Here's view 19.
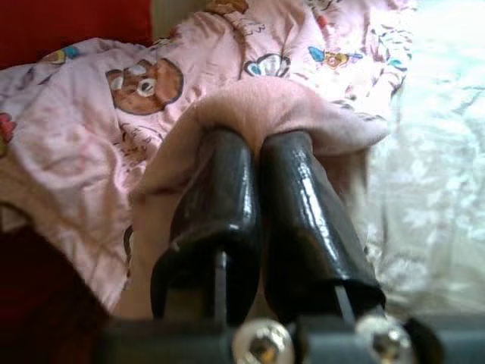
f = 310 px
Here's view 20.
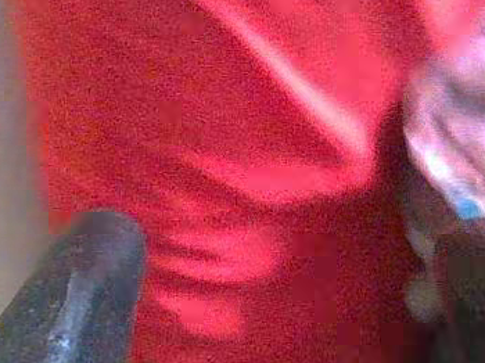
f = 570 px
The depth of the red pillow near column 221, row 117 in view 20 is 13.2 inches.
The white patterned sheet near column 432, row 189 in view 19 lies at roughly 19.4 inches from the camera.
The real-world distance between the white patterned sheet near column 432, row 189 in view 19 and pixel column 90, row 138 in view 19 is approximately 23.0 inches.
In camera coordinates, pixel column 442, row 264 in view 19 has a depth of 16.2 inches.
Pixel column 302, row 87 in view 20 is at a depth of 13.8 inches.
